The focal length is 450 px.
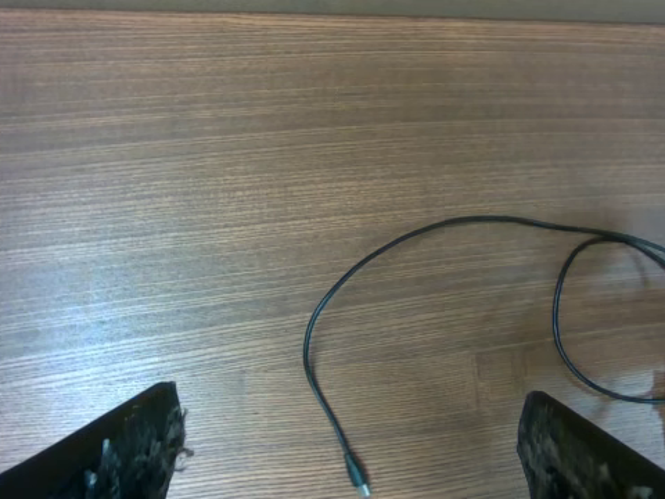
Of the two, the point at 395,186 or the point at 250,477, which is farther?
the point at 395,186

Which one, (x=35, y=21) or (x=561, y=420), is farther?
(x=35, y=21)

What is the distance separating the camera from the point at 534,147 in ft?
1.19

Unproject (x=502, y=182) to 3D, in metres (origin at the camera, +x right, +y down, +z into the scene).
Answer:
(0.136, -0.054, 0.353)

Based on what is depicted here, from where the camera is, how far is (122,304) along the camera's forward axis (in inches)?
12.24

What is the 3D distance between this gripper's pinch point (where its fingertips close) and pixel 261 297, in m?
0.23

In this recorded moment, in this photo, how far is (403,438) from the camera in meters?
0.30

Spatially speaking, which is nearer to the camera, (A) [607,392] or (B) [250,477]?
(B) [250,477]

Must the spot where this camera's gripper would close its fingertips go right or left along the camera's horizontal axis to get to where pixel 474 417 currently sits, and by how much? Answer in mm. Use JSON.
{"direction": "right", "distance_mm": 96}

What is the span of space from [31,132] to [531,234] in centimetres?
38.1

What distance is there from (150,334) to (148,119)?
0.522ft

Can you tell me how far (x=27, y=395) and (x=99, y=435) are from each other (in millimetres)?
281

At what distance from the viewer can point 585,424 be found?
7.3 centimetres

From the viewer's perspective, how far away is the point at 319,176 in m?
0.34

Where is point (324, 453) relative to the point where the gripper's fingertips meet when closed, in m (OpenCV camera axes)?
(-0.009, 0.102, 0.202)

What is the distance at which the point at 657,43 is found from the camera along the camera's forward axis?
1.310 ft

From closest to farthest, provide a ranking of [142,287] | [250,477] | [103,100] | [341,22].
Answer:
1. [250,477]
2. [142,287]
3. [103,100]
4. [341,22]

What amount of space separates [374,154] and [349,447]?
0.21m

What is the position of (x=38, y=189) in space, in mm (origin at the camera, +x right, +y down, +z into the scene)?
(-207, -42, 325)

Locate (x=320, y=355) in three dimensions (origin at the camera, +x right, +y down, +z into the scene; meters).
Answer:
(-0.008, 0.073, 0.312)

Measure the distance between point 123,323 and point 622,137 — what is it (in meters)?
0.42

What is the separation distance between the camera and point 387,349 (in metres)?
0.32

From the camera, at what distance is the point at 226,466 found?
0.956 ft

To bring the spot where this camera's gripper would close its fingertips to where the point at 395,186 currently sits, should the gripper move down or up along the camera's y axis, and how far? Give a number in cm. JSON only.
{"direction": "up", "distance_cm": 8.3}

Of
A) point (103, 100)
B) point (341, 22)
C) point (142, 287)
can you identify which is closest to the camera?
point (142, 287)

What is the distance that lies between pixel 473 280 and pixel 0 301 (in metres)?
0.33

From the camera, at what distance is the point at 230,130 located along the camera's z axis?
13.62 inches
